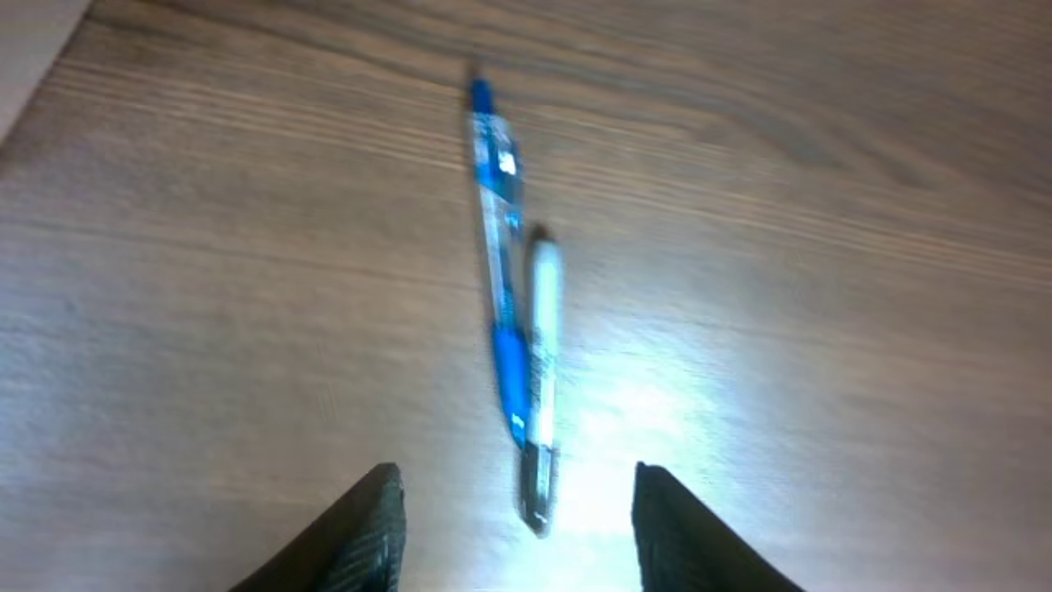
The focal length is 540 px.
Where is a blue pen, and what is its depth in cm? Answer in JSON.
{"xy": [498, 173], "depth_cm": 19.4}
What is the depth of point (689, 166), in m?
0.207
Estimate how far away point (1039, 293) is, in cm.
25.3
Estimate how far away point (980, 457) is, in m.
0.283
